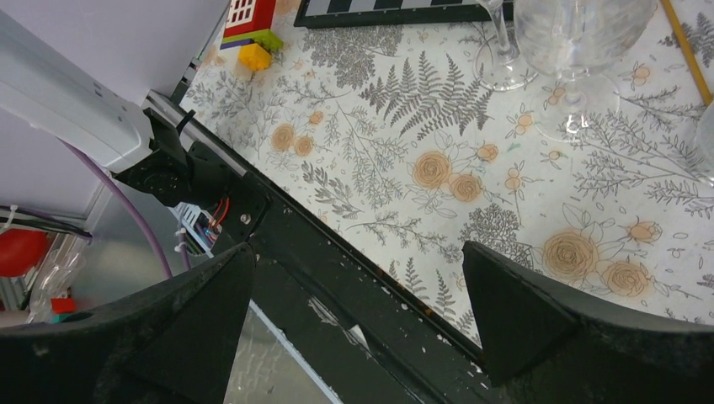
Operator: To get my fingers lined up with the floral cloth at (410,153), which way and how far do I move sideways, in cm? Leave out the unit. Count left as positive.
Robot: -5.4
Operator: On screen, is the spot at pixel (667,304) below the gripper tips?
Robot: yes
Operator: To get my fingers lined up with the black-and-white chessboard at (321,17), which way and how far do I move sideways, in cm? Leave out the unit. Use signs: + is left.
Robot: 5.0
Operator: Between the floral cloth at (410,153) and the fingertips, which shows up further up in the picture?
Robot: the floral cloth at (410,153)
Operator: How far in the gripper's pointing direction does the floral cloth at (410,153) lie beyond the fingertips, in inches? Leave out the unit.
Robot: 8.3
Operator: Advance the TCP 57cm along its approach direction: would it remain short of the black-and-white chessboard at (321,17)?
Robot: no
